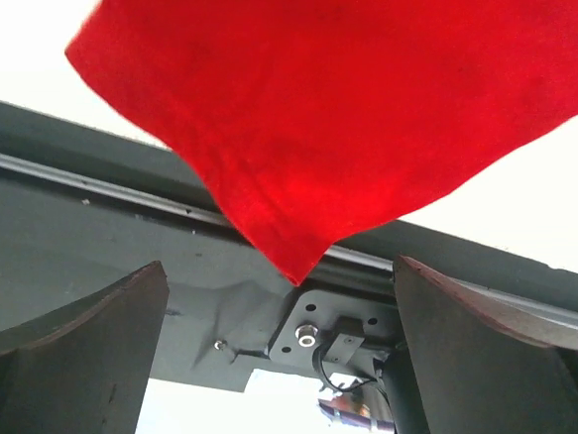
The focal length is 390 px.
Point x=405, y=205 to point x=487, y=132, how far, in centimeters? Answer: Straight line: 4.8 centimeters.
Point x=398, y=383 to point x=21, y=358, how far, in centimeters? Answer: Straight line: 20.4 centimeters.
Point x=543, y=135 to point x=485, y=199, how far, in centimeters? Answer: Straight line: 3.9 centimeters.
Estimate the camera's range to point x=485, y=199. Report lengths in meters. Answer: Around 0.196 meters.
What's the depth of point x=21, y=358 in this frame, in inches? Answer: Roughly 2.6 inches.
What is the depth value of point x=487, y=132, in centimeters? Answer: It's about 17.3 centimeters away.
